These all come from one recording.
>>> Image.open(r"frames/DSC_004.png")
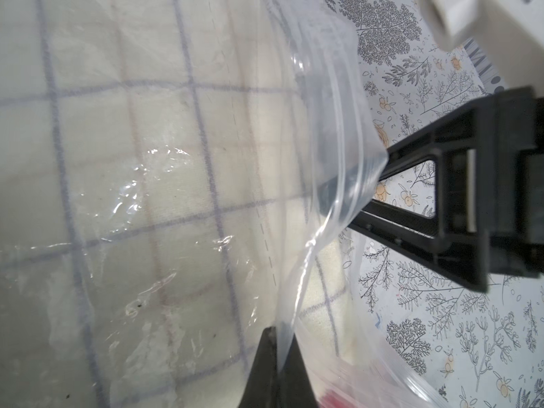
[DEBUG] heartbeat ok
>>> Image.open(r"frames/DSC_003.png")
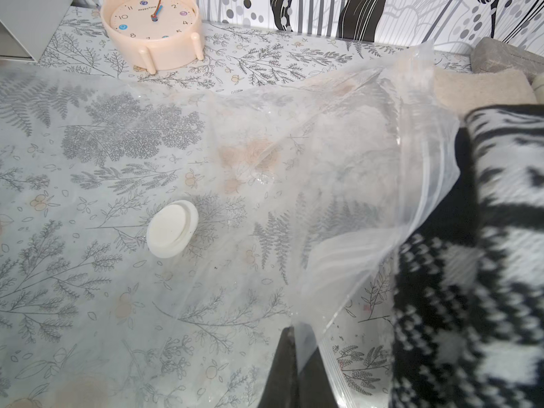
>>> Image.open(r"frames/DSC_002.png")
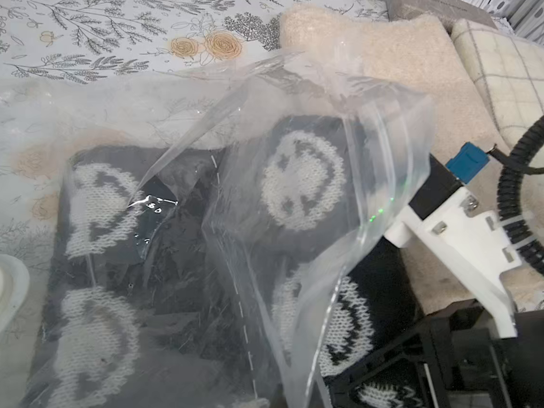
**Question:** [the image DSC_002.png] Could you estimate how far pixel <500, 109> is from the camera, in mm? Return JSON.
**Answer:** {"result_mm": 339}

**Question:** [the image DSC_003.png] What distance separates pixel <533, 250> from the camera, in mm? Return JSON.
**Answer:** {"result_mm": 60}

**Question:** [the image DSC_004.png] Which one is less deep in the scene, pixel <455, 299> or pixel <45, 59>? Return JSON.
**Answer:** {"result": "pixel <45, 59>"}

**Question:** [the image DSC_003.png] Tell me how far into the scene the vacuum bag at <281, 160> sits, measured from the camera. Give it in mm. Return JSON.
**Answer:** {"result_mm": 289}

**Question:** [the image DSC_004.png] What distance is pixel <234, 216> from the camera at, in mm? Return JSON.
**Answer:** {"result_mm": 137}

